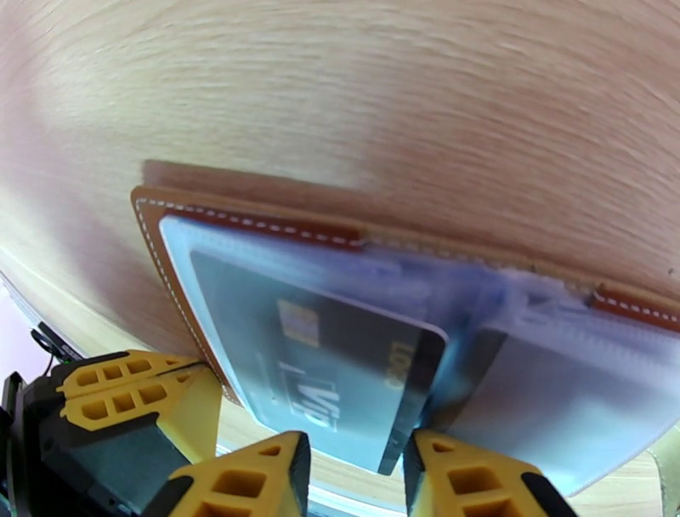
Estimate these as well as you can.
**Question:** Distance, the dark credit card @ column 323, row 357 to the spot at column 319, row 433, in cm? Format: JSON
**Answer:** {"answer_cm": 4.6}

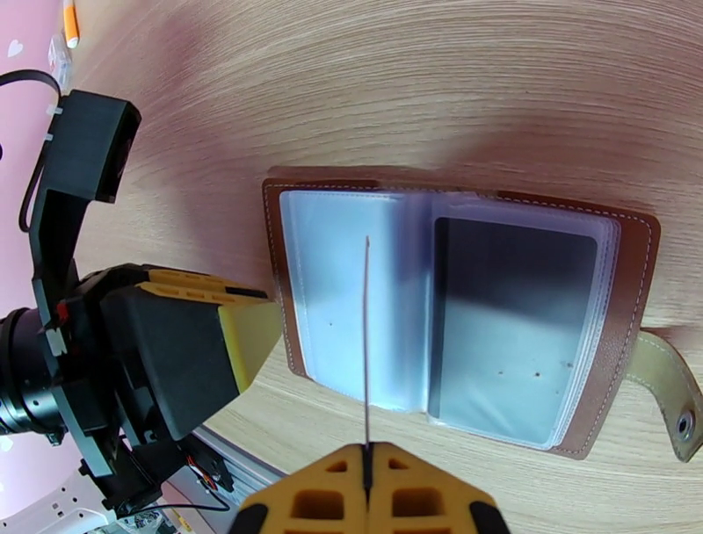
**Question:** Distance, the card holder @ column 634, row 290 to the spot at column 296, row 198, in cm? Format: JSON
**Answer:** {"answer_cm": 13.2}

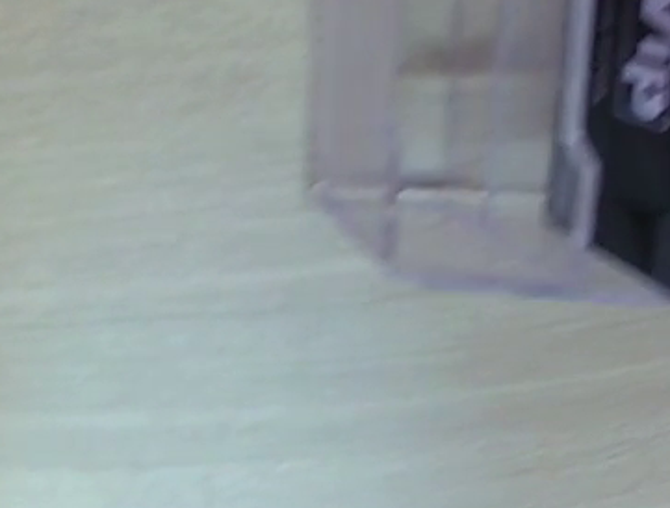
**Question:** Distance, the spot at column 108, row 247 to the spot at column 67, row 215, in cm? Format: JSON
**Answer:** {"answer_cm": 1.3}

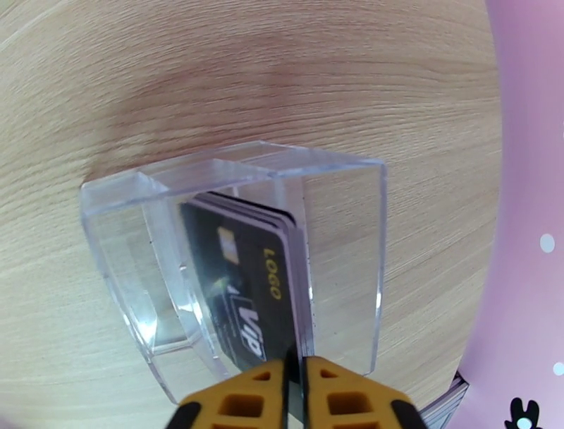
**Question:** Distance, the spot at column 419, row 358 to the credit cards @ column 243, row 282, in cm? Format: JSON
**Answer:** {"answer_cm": 25.4}

